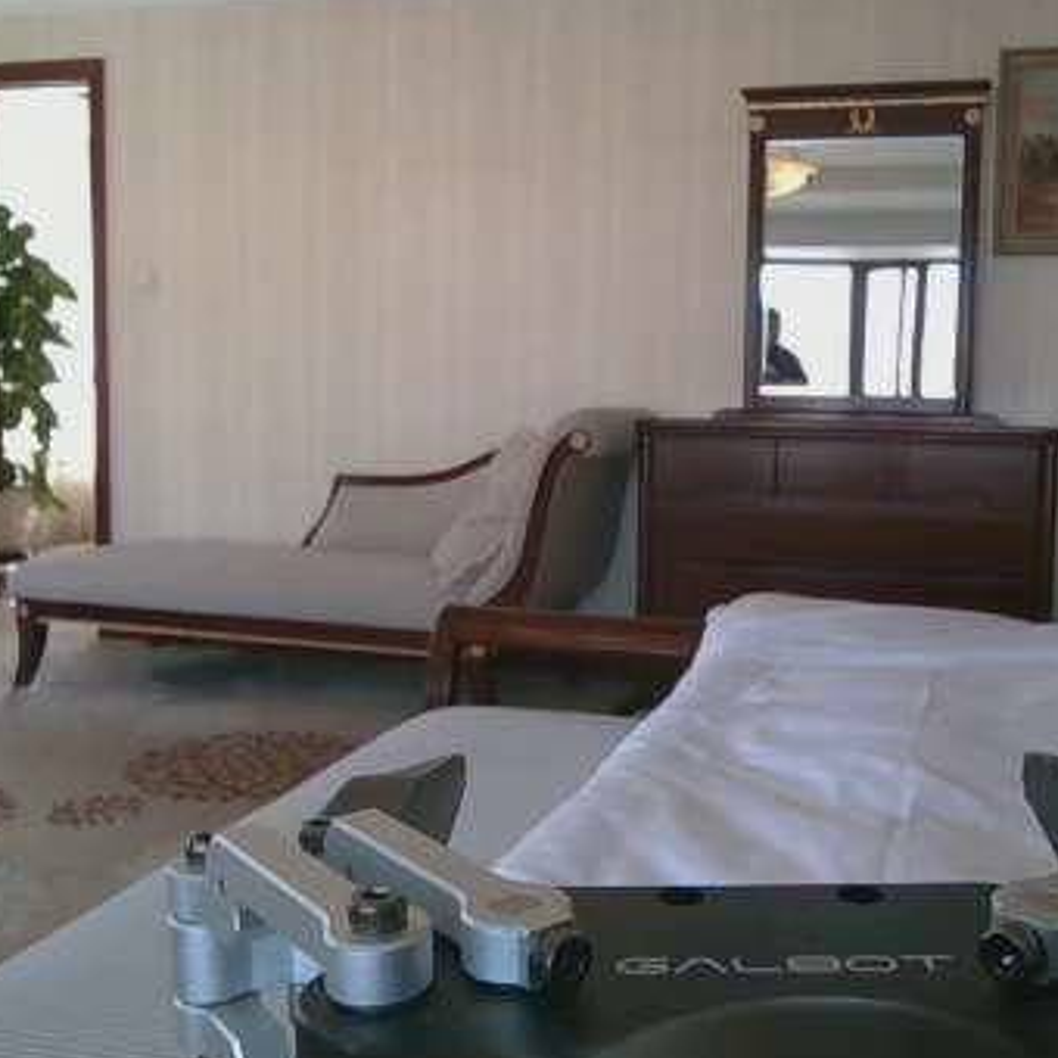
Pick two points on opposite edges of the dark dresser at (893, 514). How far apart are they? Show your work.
Actual size ≈ 112.6 cm
Edge pixels: (638, 512), (1052, 516)
Size in pixels = √((1052 − 638)² + (516 − 512)²) = 414 px
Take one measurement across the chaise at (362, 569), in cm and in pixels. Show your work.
Actual size ≈ 191.4 cm
Edge pixels: (15, 662), (620, 501)
Size in pixels = √((620 − 15)² + (662 − 501)²) = 626 px
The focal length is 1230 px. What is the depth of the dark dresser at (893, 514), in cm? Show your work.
Depth = focal length × actual size ÷ size in pixels = 1230 × 112.6 ÷ 414 = 334.5 cm
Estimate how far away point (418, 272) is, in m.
4.068
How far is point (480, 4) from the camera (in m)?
3.945
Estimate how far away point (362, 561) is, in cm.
379.8
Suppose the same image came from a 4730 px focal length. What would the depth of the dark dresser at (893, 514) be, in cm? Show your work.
Depth = focal length × actual size ÷ size in pixels = 4730 × 112.6 ÷ 414 = 1286.5 cm
